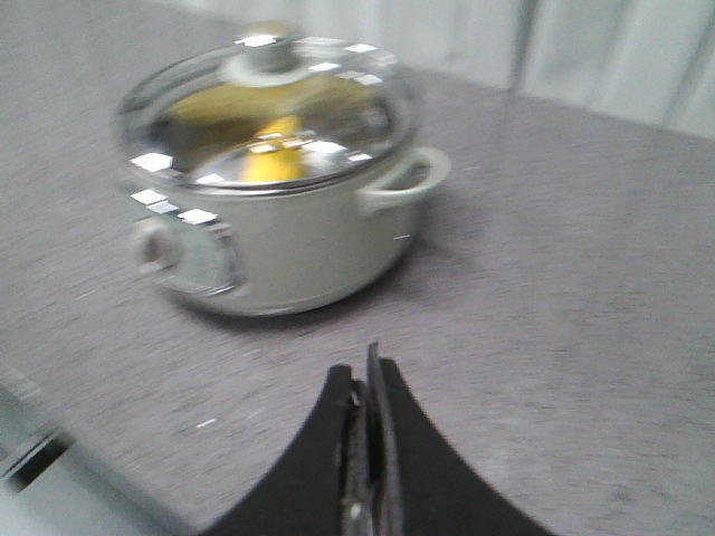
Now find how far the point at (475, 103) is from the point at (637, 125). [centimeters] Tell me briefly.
The distance is about 19.7 centimeters.
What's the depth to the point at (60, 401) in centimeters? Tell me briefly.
It's roughly 40.3 centimeters from the lens.
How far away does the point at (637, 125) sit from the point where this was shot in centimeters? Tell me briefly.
Maybe 67.6 centimeters.
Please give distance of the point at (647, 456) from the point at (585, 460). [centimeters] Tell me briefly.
They're about 4.1 centimeters apart.
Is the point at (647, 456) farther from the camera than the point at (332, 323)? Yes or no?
No.
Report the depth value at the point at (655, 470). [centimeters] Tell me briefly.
Around 35.6 centimeters.
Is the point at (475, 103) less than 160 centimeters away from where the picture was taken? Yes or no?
Yes.
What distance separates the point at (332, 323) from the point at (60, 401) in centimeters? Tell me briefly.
Somewhere around 20.7 centimeters.
